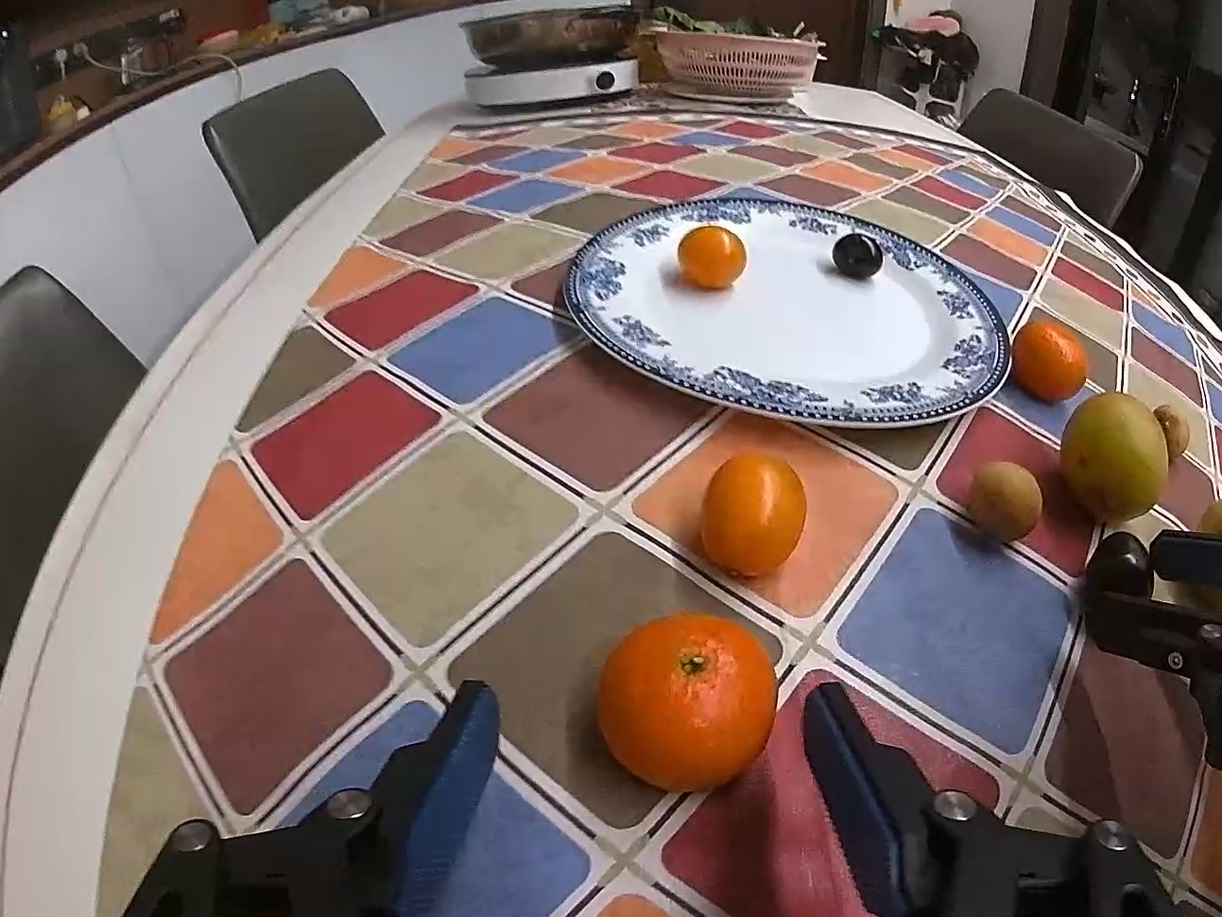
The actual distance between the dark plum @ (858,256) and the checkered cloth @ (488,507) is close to 22.9 centimetres.
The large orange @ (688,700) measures 3.9 centimetres across.
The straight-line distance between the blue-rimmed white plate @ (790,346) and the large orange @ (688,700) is 17.3 centimetres.
